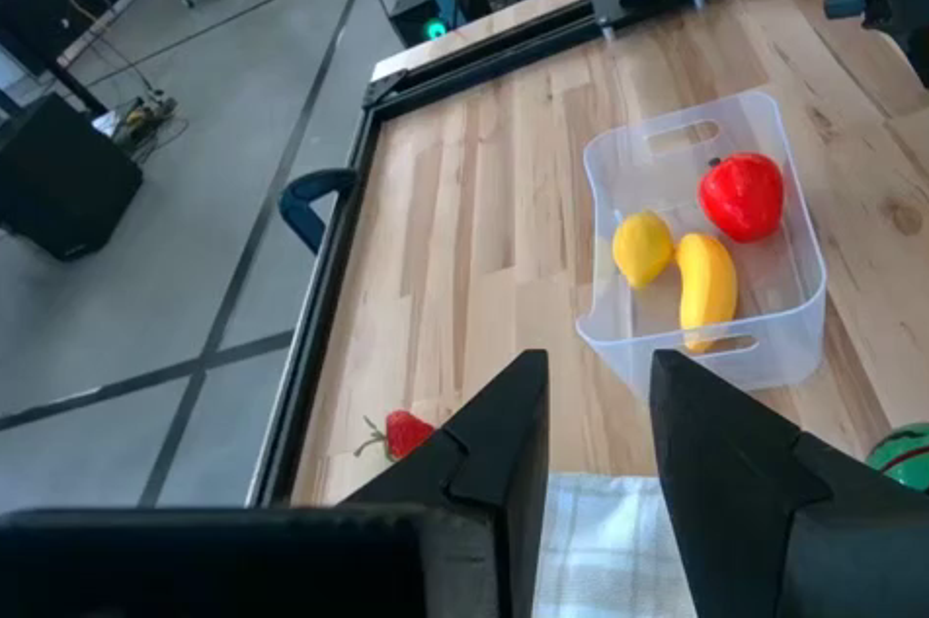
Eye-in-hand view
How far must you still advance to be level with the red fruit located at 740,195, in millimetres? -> 330
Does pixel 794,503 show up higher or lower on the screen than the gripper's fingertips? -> lower
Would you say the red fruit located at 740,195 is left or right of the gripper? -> right
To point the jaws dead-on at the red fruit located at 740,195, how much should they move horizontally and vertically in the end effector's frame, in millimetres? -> 117 right, 43 down
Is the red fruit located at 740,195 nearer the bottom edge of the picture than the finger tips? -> no
